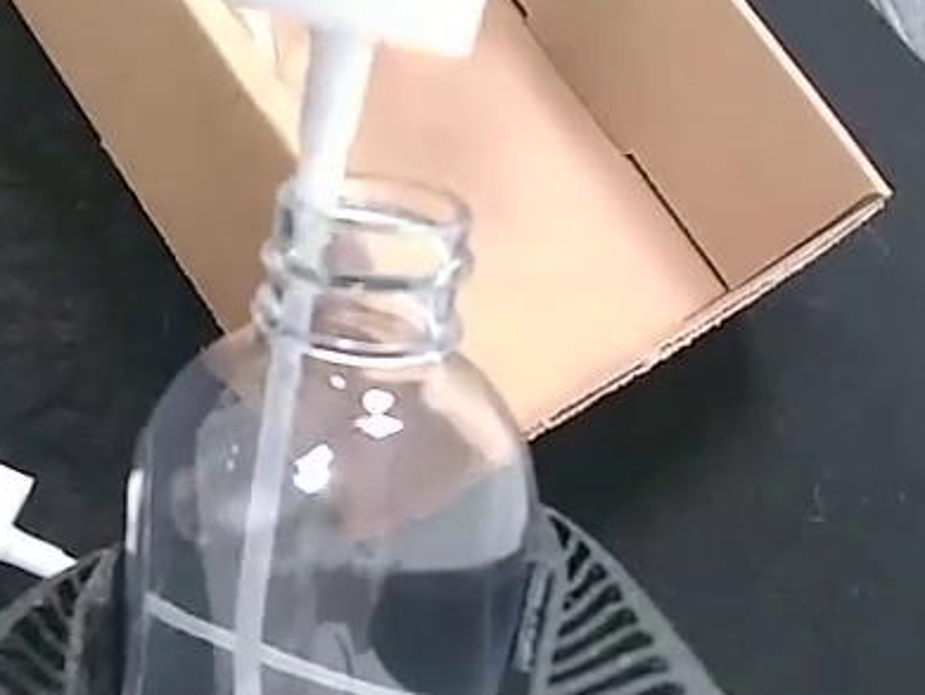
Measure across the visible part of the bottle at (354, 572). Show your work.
Actual size: about 4.2 cm
Edge pixels: (124, 564), (527, 579)
Apparent size = sqrt((527 - 124)^2 + (579 - 564)^2) = 403 px
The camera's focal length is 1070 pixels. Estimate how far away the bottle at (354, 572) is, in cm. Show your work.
Depth = focal length * actual size / apparent size = 1070 * 4.2 / 403 = 11.2 cm
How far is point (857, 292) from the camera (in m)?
0.31
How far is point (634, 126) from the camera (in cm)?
29.0
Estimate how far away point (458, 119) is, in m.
0.28
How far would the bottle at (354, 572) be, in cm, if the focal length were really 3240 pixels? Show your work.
Depth = focal length * actual size / apparent size = 3240 * 4.2 / 403 = 33.8 cm
